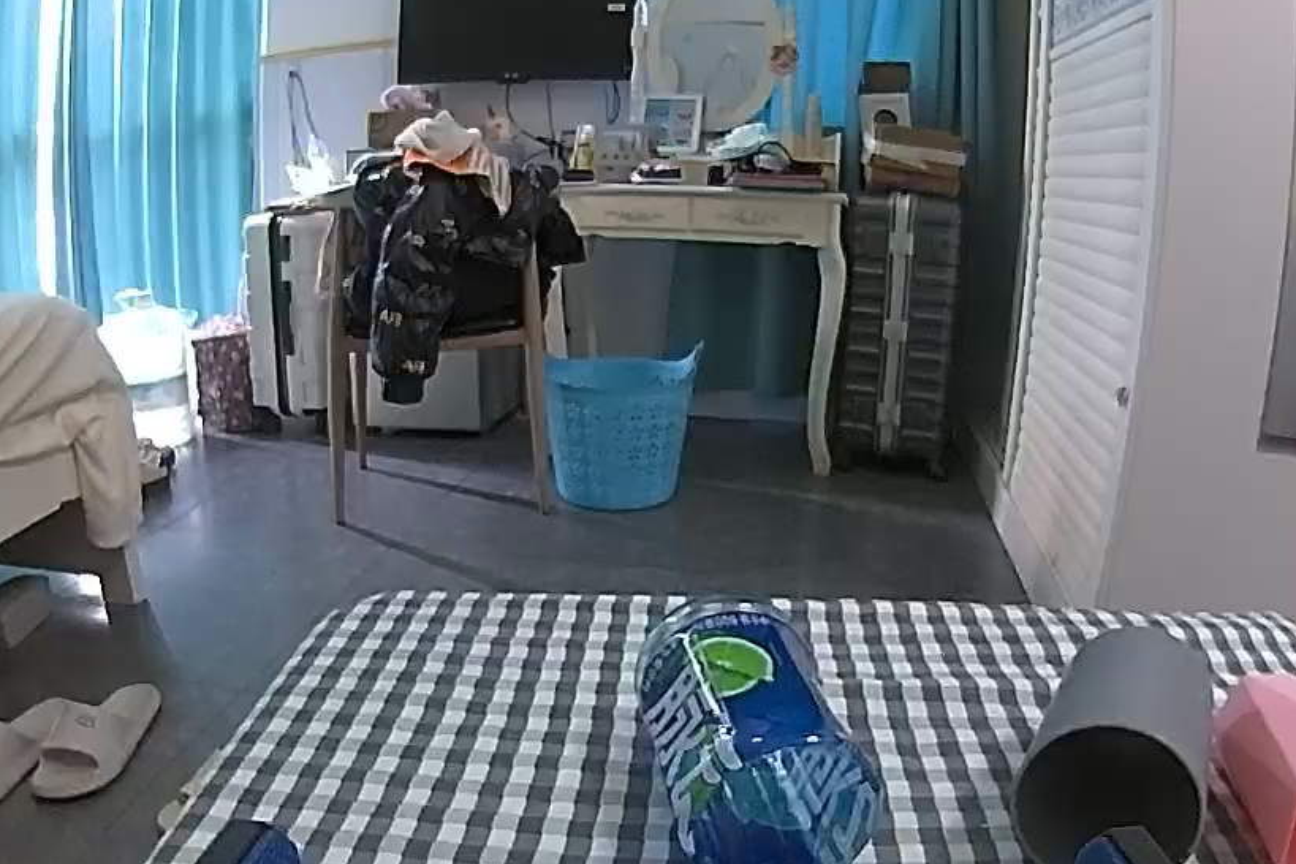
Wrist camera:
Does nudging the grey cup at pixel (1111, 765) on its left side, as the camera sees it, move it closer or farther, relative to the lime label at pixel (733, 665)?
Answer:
Farther
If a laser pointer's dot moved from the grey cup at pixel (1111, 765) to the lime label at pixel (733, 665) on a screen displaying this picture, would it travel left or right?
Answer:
Left
